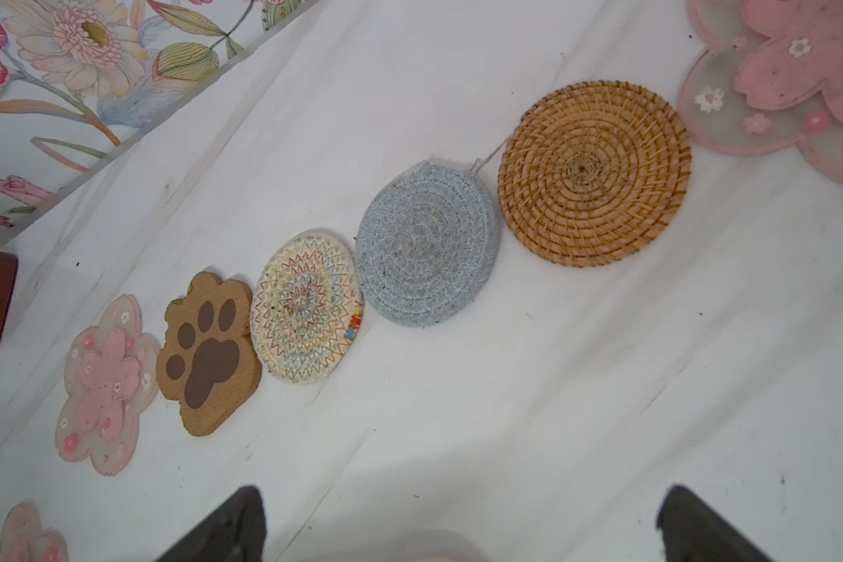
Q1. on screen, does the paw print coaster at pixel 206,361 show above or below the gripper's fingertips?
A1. above

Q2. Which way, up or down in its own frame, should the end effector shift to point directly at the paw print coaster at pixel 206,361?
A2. down

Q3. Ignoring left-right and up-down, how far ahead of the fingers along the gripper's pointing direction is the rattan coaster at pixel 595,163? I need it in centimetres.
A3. 17.6cm

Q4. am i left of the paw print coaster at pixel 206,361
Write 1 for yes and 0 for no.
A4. 0

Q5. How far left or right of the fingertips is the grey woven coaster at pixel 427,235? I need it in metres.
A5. 0.017m left

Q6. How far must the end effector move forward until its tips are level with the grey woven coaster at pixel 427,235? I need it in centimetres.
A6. 19.2cm

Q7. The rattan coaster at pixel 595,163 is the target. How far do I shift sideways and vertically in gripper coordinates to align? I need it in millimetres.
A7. 83mm right, then 39mm up

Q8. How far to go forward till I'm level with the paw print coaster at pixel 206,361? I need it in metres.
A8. 0.210m

